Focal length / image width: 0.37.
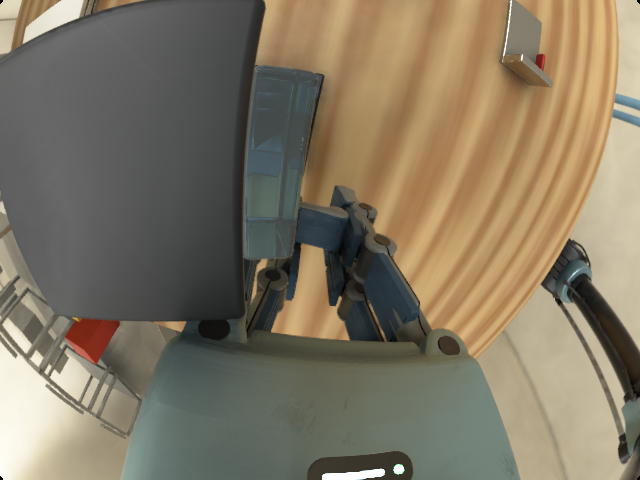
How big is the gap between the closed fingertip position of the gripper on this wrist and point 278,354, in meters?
0.11

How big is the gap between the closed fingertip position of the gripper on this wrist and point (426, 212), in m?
0.14

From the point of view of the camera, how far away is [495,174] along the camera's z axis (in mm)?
201

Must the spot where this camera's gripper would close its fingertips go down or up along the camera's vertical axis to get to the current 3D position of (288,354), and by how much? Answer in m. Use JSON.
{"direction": "down", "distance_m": 0.032}

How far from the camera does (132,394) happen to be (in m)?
0.60

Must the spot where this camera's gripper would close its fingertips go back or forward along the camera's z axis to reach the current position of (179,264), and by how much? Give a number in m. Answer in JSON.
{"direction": "back", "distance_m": 0.109}

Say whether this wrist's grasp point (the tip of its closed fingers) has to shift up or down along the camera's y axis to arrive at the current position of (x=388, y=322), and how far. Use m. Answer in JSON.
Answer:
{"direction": "down", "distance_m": 0.037}

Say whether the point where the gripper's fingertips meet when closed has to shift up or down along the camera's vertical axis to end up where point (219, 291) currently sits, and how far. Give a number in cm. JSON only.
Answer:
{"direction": "down", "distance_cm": 1.8}

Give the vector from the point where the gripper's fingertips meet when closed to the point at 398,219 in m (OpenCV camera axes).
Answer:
(0.080, -0.013, 0.083)

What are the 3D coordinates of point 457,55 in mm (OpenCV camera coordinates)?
(122, -164, 143)

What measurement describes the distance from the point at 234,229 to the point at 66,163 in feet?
0.11

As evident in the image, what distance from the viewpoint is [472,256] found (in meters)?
0.26

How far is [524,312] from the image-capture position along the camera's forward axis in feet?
5.02

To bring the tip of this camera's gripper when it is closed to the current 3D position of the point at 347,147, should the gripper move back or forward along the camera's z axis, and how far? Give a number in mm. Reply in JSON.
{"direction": "forward", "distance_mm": 47}

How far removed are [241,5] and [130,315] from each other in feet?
0.21

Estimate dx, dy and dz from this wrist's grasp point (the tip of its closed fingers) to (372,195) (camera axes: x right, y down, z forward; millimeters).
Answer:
(50, -34, 70)

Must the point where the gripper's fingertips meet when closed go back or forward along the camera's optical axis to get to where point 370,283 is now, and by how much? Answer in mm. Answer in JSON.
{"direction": "back", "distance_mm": 52}

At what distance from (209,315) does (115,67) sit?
5.1 cm

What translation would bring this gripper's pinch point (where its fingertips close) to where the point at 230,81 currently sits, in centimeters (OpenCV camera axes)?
(-1.1, -1.4, -12.2)

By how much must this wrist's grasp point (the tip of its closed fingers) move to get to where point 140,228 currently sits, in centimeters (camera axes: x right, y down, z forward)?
(-3.0, 0.5, -11.6)
